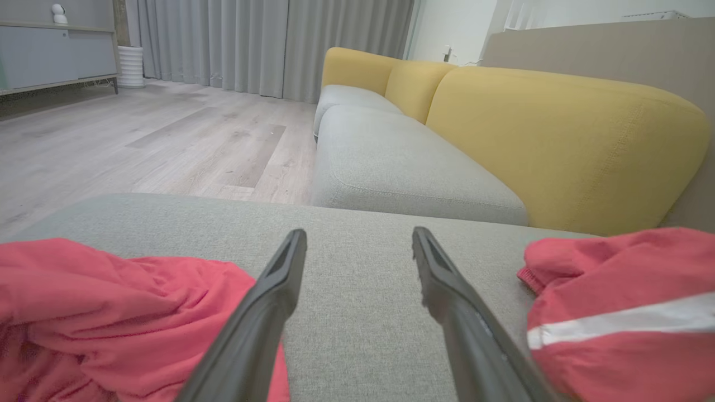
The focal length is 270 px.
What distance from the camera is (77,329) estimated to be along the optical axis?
14.1 cm

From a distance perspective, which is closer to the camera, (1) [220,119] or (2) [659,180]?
(2) [659,180]

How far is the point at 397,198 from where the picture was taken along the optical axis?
2.122 ft

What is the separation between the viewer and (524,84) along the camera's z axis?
90.5 cm

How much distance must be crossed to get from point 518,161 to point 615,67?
1.627 ft

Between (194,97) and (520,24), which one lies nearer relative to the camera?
(520,24)

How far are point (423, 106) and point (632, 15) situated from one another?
966 millimetres

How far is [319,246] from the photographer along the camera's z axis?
33.1 cm

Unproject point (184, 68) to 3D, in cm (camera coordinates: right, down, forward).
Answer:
(-205.8, -172.1, 318.4)

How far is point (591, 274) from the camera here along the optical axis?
226 millimetres

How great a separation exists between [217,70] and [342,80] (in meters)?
1.685

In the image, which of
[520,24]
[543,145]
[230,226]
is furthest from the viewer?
[520,24]

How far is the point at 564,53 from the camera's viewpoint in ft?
3.568

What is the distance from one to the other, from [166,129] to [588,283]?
2129mm

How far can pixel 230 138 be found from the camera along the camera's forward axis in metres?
1.783

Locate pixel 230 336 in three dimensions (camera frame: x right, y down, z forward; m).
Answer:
(-0.029, 0.029, 0.062)

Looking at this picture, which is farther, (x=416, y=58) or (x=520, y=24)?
(x=416, y=58)

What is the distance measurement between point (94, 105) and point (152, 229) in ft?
7.962

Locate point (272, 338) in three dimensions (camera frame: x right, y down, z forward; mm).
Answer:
(-22, 32, 69)

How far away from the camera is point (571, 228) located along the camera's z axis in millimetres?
684

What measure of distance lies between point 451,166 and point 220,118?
201.0cm

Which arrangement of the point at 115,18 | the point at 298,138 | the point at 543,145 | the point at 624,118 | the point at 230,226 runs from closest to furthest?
the point at 230,226 < the point at 624,118 < the point at 543,145 < the point at 298,138 < the point at 115,18

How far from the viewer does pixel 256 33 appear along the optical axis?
10.210 feet
